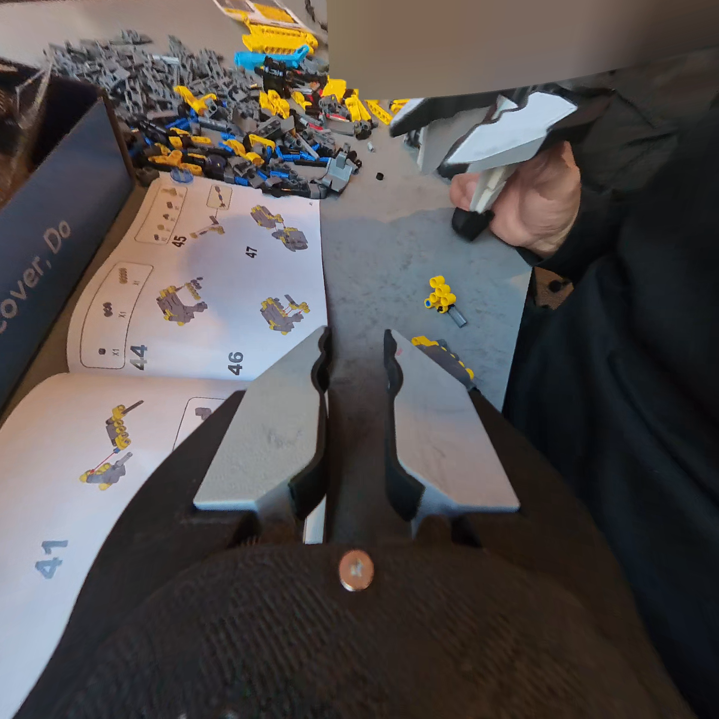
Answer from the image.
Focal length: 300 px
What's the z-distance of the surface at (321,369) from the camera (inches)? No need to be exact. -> It's 4 inches away.
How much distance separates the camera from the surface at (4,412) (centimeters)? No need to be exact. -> Approximately 14 centimeters.
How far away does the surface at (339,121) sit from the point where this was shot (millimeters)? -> Somewhere near 349 millimeters.
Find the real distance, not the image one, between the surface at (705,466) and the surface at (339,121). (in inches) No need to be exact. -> I get 17 inches.
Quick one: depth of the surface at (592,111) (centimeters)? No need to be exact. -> The depth is 18 centimeters.
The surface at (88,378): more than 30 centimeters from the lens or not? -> nope
